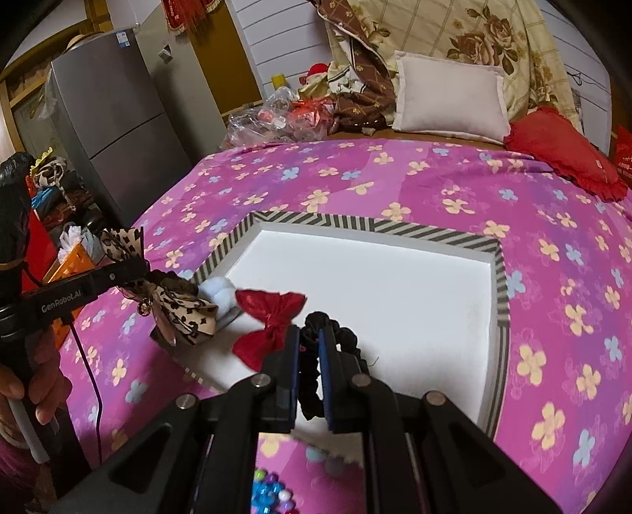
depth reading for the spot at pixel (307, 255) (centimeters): 29.8
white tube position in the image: Can't see any white tube.
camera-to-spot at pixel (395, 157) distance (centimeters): 42.8
